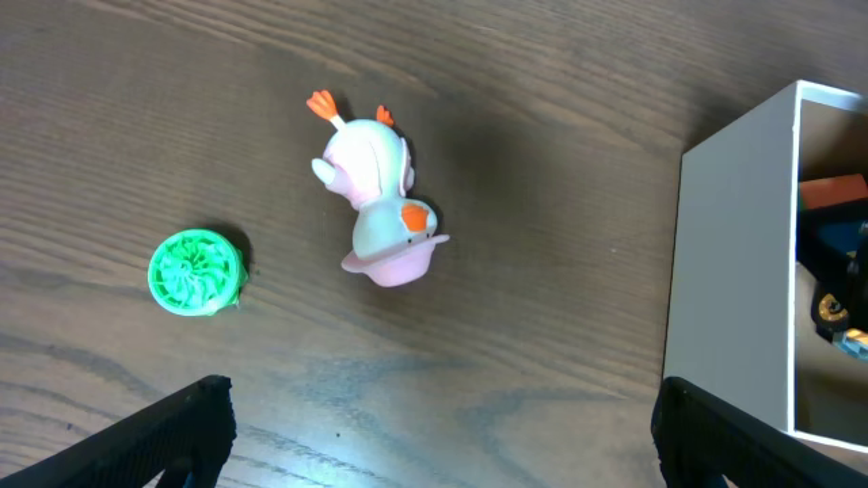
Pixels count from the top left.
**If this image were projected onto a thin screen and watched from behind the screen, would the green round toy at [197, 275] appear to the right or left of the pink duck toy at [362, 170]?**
right

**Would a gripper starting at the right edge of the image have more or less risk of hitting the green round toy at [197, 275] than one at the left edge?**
less

